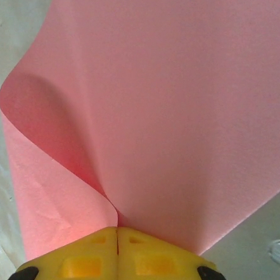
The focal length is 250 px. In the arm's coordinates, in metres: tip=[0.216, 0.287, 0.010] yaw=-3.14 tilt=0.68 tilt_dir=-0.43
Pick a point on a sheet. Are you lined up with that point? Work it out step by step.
Sheet: at (178, 118)
Where the gripper would land, going straight down: (119, 238)
Gap right in the picture ≈ 0.022 m
Gap up in the picture ≈ 0.046 m
Picture right, in the arm's axes = (cos(yaw), sin(yaw)) = (cos(-3.14), sin(-3.14)) = (-1.000, -0.002)
Picture up, in the arm's axes = (-sin(yaw), cos(yaw)) = (0.002, -1.000)
Move = gap right * picture right + gap up * picture up = 0.022 * (-1.000, -0.002) + 0.046 * (0.002, -1.000) = (-0.022, -0.046) m
Target = tip + move = (0.216, 0.287) + (-0.022, -0.046) = (0.194, 0.241) m
Length of the move = sqrt((-0.022)^2 + (-0.046)^2) = 0.051 m
Lined up (within 0.02 m)? 0.051 >= 0.02, so no
